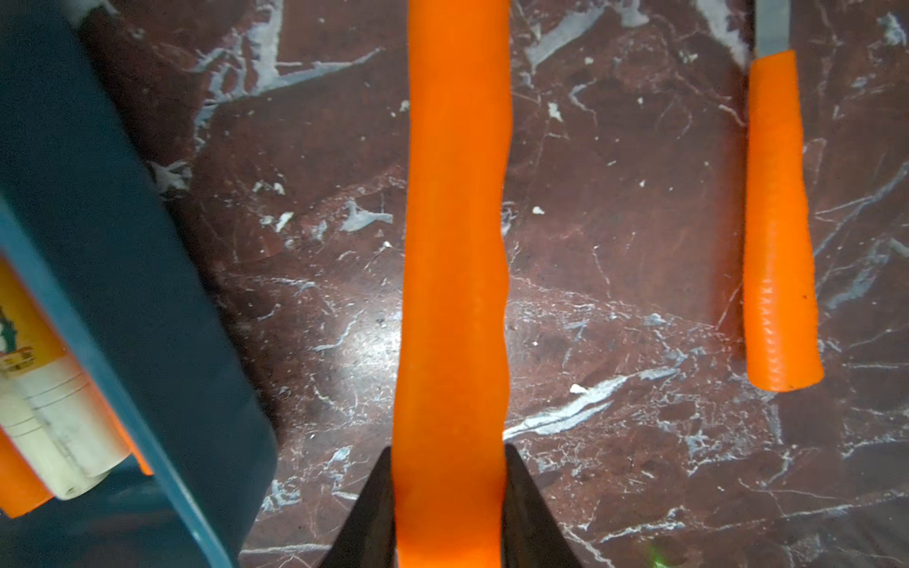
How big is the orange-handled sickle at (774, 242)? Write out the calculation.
Actual size ~ 14.4 cm
Edge pixels: (758, 58), (787, 391)
Apparent size = sqrt((787 - 758)**2 + (391 - 58)**2) = 334 px
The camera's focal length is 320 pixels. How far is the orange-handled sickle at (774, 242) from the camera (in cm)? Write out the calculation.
Depth = focal length * actual size / apparent size = 320 * 14.4 / 334 = 13.8 cm
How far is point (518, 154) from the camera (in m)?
0.146
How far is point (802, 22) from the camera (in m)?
0.129
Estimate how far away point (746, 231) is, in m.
0.149
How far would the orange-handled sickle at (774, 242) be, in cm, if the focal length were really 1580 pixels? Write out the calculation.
Depth = focal length * actual size / apparent size = 1580 * 14.4 / 334 = 68.1 cm
